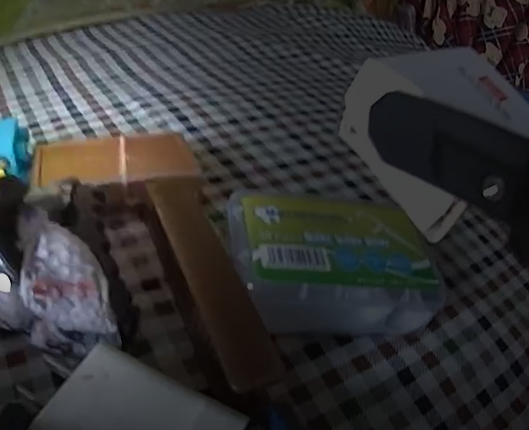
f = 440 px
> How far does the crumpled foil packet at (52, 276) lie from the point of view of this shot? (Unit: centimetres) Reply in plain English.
The camera sees the crumpled foil packet at (52, 276) at a depth of 11.1 cm.
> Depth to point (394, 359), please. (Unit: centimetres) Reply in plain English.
Point (394, 359) sits 14.8 cm from the camera.
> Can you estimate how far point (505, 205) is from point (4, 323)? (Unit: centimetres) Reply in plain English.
The distance of point (4, 323) from point (505, 205) is about 14.0 cm.
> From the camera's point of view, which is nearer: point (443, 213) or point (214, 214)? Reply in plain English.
Comparing how far point (443, 213) and point (214, 214) are from the camera, the nearer is point (443, 213).
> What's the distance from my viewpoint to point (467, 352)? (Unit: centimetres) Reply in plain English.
The camera sees point (467, 352) at a depth of 15.7 cm.
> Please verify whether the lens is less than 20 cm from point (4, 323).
yes
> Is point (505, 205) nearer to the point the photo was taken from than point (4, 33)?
yes
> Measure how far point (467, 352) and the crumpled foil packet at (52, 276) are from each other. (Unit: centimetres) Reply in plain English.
From point (467, 352) to the crumpled foil packet at (52, 276) it is 15.5 cm.
